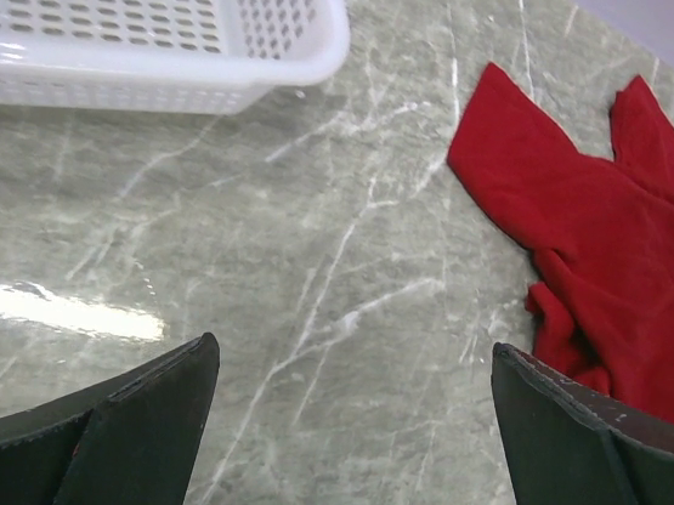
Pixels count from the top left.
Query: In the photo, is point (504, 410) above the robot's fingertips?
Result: no
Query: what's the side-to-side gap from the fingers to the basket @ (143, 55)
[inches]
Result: 3.8 inches to the left
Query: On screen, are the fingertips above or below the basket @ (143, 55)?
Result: below
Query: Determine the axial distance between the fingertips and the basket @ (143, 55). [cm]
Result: approximately 13.3 centimetres
